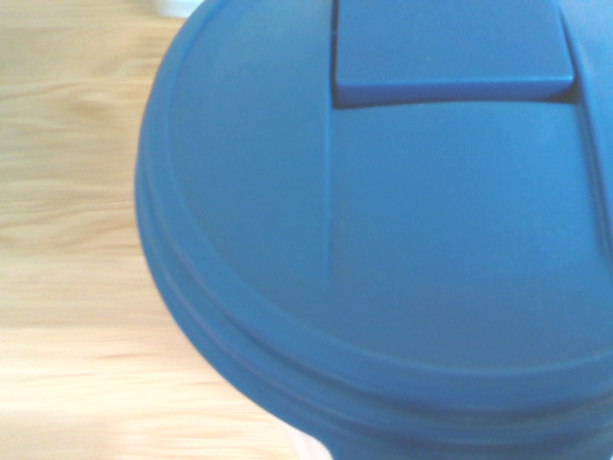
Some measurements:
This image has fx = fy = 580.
Query: What distance separates the spot at (79, 383) from the spot at (148, 361) (m)?
Result: Around 0.043 m, point to point.
Query: What depth would a depth sensor at the camera report for the spot at (10, 350) (m)?
Result: Approximately 0.371 m.
Query: Not the pixel distance, the real one: how far is the spot at (121, 315) from the spot at (49, 307) (m)?
Result: About 0.047 m, straight-line.
